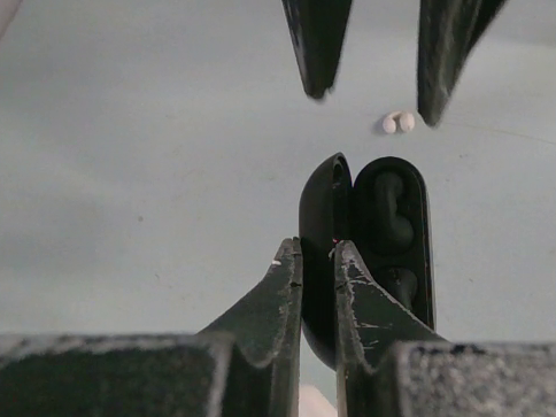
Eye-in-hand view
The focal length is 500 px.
**Give the depth of point x=58, y=125 relative to the camera. Tell me briefly.**
About 52.3 cm from the camera.

**distance from camera to point x=114, y=271? Answer in a sentence.**
The depth is 45.7 cm.

**Between point x=539, y=295 and point x=85, y=174, what's the distance? Tell me briefly.**
Approximately 42.1 cm.

**how much deeper in the frame is point x=85, y=174 than point x=326, y=224
Tell me briefly.**
35.3 cm farther.

**Estimate the camera's range to point x=539, y=295. Tell me briefly.**
Maybe 36.8 cm.

**What's the extra depth of point x=108, y=110 beyond point x=206, y=314? Tell me briefly.**
9.0 cm behind.

**Roughly how far is point x=114, y=271 from point x=326, y=224 in the actual scene? Answer in a sentence.**
I'd say 35.5 cm.

